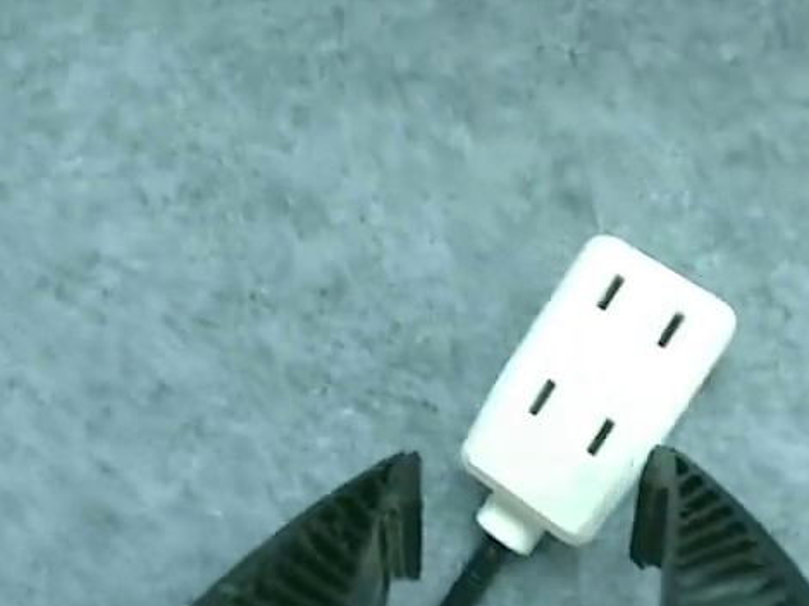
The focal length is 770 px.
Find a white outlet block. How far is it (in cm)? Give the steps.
Location: (603, 384)
Edges: (496, 539), (671, 271)
Apparent size = √((671 − 496)² + (539 − 271)²) = 320 px
Real size ≈ 5.6 cm
Distance = focal length × real size ÷ apparent size = 770 × 5.6 ÷ 320 = 13.5 cm
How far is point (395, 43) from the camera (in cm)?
17.7
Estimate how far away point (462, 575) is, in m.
0.144
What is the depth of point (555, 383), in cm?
13.3
